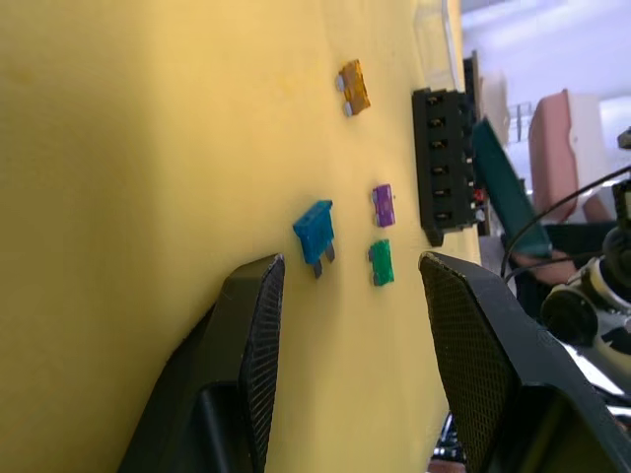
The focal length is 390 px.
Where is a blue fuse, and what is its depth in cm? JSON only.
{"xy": [314, 227], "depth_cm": 11.3}
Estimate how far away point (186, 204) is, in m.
0.077
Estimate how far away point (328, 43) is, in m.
0.142
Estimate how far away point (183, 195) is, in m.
0.077
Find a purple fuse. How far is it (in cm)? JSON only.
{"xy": [382, 192], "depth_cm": 17.1}
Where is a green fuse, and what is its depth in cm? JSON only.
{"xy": [380, 250], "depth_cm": 16.3}
